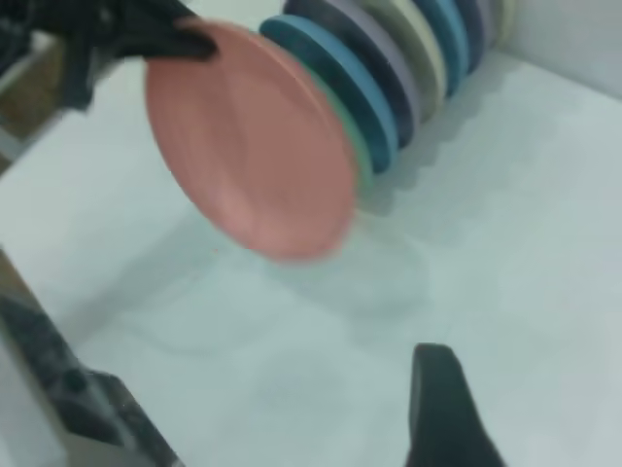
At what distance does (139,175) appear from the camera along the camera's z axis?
0.80 m

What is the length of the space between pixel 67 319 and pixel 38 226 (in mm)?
176

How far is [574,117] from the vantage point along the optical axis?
618mm

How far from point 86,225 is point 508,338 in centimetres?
55.2

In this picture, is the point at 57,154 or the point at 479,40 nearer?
the point at 479,40

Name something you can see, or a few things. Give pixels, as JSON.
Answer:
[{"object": "pink plate", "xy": [252, 147]}]

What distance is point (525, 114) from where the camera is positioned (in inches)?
25.24

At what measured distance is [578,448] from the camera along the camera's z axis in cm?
48.2

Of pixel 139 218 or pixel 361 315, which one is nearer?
pixel 361 315

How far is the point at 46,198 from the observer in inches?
33.81

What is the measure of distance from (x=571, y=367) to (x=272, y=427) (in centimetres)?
27.6

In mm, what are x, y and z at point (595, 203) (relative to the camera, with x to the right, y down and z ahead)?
(276, -33, 568)

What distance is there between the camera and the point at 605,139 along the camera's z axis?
59.3cm

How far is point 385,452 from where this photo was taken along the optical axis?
0.53 meters

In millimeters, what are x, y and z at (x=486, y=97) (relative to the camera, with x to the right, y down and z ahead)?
(203, -159, 670)

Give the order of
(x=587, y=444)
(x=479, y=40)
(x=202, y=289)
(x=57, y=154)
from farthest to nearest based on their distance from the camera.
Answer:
1. (x=57, y=154)
2. (x=202, y=289)
3. (x=479, y=40)
4. (x=587, y=444)

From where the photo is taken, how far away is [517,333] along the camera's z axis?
540mm

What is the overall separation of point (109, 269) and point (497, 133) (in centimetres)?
48.6
